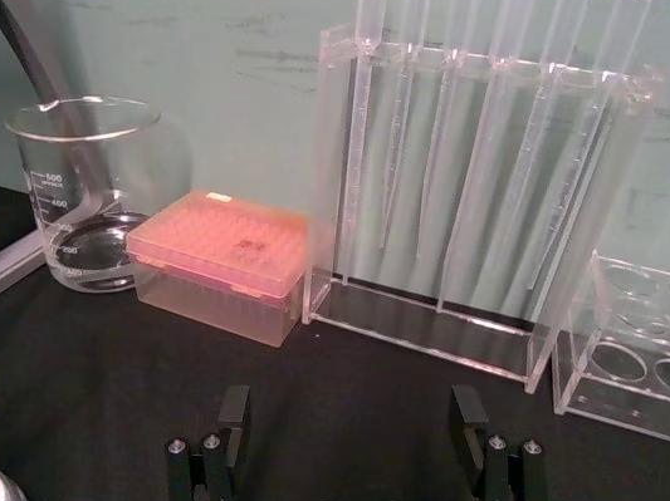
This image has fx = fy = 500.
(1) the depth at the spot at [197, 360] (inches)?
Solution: Roughly 12.0 in.
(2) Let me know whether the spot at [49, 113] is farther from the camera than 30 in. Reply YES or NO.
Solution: NO.
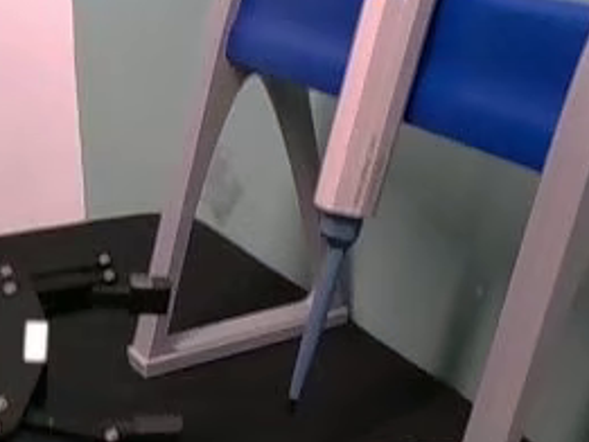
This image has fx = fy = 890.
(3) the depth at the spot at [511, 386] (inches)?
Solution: Roughly 13.6 in.
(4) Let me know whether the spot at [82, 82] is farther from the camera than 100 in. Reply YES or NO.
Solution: NO.
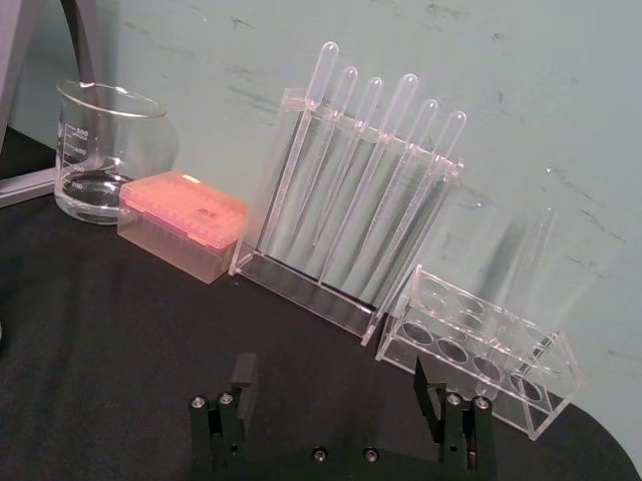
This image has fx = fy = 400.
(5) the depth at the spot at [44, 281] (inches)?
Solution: Roughly 12.1 in.
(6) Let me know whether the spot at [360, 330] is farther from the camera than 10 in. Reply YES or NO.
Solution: YES.
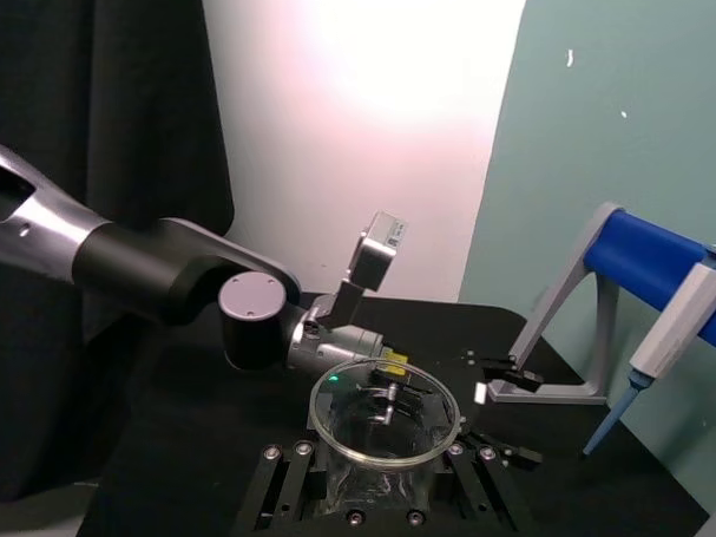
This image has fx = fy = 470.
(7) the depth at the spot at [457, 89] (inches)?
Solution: Roughly 38.7 in.
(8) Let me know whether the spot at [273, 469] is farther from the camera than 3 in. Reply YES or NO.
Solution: YES.
